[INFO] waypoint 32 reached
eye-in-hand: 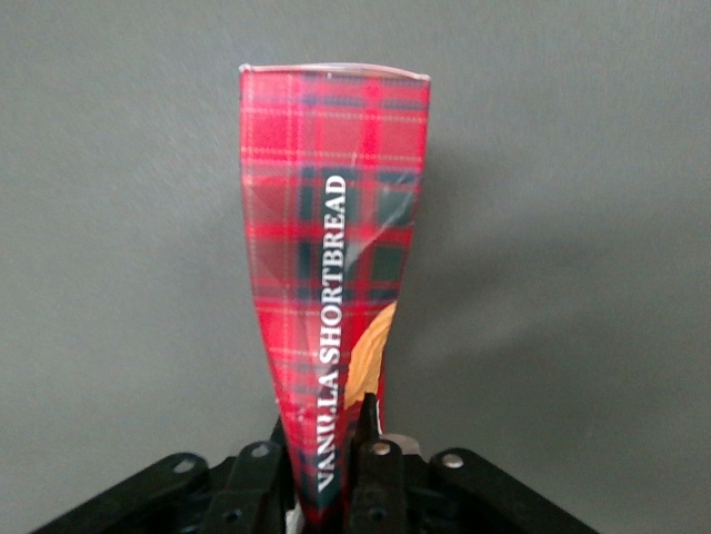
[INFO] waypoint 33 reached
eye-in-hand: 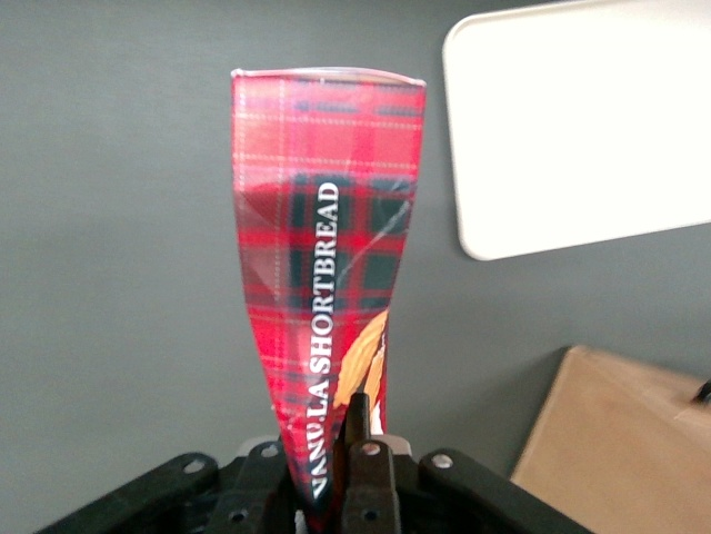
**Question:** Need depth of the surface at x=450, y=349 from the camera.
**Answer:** The camera is 0.561 metres from the surface at x=450, y=349.

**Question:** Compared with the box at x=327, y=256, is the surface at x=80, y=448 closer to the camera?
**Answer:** No

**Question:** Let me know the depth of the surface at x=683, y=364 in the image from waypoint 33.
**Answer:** 0.602 metres.

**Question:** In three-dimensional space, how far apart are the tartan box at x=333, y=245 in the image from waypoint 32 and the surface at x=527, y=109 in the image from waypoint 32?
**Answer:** About 0.140 metres.

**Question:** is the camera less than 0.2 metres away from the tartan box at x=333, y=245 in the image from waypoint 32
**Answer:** Yes

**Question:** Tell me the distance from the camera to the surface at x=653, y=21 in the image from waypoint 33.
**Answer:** Its depth is about 0.474 metres.

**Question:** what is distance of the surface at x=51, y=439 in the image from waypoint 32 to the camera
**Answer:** Close to 0.222 metres.

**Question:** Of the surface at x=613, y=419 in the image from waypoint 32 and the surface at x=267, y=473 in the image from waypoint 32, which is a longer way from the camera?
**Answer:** It's the surface at x=613, y=419 in the image from waypoint 32.

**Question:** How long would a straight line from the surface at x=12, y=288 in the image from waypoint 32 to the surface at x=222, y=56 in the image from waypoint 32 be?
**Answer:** About 0.150 metres, straight-line.

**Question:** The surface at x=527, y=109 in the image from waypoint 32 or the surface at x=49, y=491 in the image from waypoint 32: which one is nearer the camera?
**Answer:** The surface at x=527, y=109 in the image from waypoint 32 is closer to the camera.

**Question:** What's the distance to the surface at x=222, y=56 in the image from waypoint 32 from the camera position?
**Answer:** Estimated at 0.188 metres.

